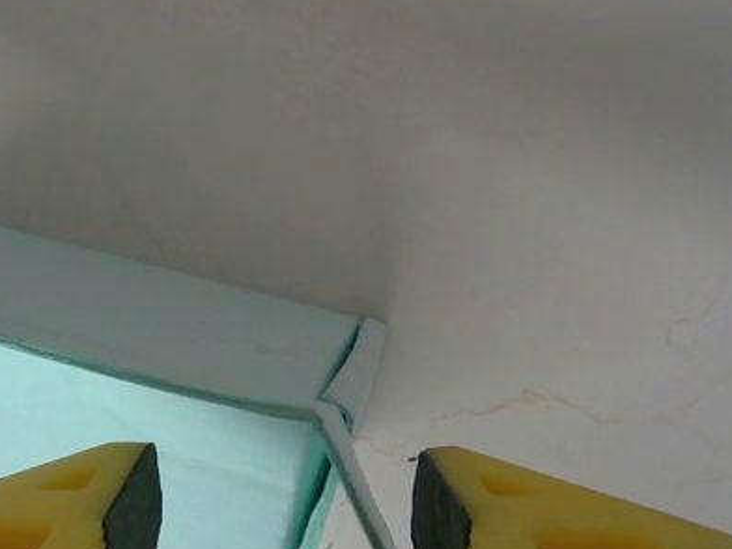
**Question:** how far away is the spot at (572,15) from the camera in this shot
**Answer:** 214 mm

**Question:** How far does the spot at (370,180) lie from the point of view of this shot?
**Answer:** 221 mm

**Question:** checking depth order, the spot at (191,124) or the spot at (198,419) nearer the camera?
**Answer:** the spot at (198,419)

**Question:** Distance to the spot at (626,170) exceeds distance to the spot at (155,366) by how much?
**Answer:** 98 mm

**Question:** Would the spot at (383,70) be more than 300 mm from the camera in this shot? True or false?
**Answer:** false

